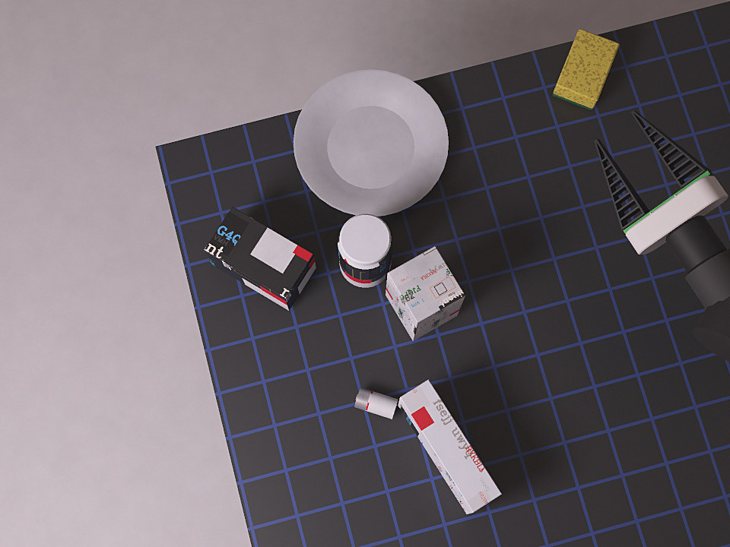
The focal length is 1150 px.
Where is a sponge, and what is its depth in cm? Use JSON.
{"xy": [585, 69], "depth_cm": 152.1}
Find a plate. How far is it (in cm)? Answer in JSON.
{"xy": [370, 143], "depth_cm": 153.2}
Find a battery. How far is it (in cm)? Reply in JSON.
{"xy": [376, 403], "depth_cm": 143.3}
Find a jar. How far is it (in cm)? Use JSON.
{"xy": [365, 250], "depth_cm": 137.0}
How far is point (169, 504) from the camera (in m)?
2.115
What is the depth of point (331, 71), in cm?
230.5
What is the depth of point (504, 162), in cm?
153.1
